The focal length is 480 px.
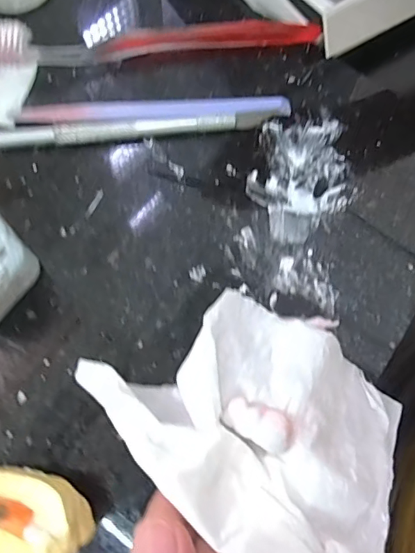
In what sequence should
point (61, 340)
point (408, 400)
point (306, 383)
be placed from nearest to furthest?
point (306, 383) → point (61, 340) → point (408, 400)

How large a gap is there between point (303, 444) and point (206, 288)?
0.075 m

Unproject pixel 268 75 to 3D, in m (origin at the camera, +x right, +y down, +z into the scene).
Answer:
(0.033, -0.109, 0.249)

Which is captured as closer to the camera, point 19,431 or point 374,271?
point 19,431

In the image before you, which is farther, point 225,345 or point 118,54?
point 118,54

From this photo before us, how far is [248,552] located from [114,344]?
9.1 centimetres

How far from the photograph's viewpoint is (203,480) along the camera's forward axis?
0.521ft

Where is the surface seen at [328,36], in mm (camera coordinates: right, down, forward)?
(66, -129, 245)

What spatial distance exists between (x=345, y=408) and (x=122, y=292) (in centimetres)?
10.2

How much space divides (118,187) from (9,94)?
7.6cm

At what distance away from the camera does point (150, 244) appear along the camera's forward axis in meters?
0.217

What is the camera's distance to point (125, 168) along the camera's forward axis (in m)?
0.229

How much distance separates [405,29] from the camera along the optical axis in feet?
0.903

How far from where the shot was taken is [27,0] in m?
0.252

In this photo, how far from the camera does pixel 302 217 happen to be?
8.85 inches

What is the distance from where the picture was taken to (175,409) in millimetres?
178

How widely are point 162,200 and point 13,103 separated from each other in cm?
9.2

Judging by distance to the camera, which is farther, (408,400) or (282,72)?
(408,400)

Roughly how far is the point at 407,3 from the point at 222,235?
0.582 ft

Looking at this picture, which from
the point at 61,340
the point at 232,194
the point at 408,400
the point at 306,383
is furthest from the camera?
the point at 408,400

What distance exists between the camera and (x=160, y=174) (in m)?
0.229

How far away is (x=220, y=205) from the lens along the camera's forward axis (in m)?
0.225

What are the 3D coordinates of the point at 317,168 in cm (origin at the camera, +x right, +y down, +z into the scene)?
(5.5, -5.4, 23.3)
